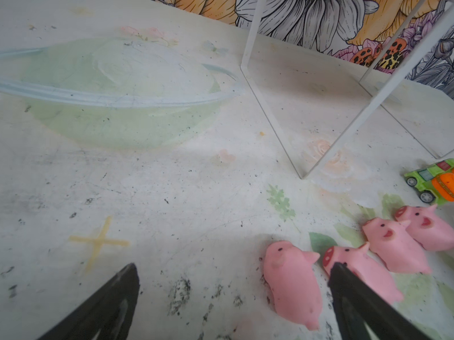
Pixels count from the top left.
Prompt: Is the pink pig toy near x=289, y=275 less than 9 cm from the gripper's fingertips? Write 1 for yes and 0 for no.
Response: 1

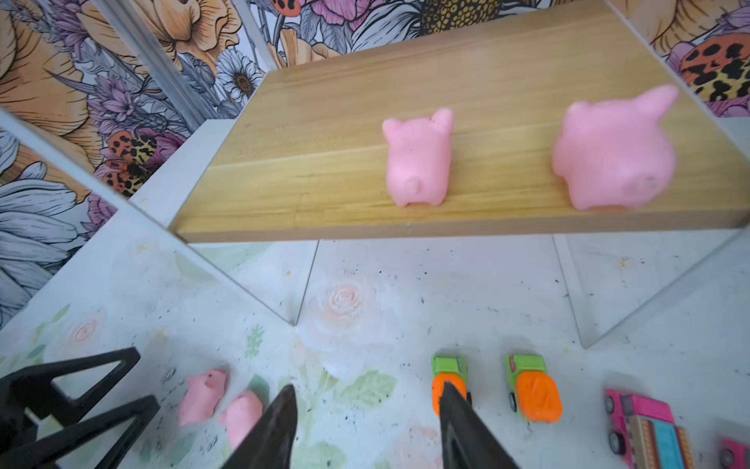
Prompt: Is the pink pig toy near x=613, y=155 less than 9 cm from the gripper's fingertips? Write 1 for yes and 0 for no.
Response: 0

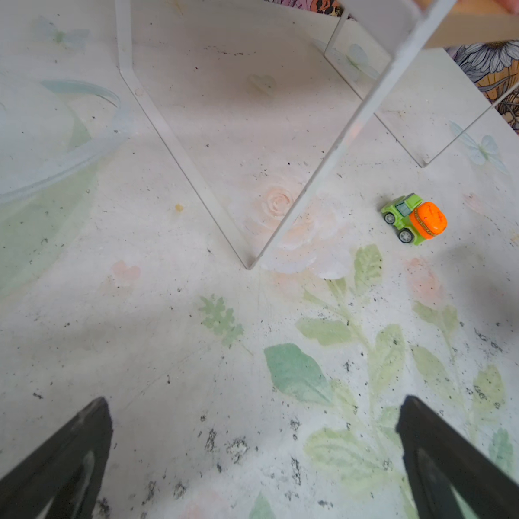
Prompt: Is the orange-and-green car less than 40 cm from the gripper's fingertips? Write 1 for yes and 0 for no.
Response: 1

